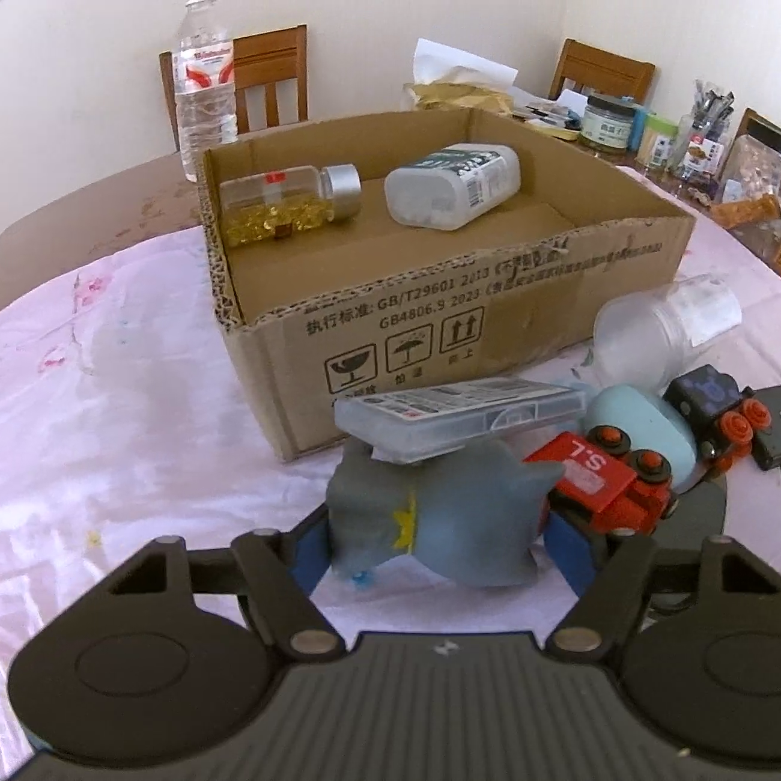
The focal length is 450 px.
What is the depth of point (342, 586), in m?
0.153
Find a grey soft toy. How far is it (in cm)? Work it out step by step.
Position in the image: (465, 510)
Endpoints: (326, 501), (541, 517)
Span in pixels = √((541 - 326)² + (517 - 501)²) = 216 px
True span ≈ 6.4 cm
Distance = focal length × true span / span in pixels = 450 × 6.4 / 216 = 13.3 cm
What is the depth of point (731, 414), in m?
0.189
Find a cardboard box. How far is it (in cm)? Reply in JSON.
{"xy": [365, 304], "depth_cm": 14.5}
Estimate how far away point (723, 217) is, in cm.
40.2
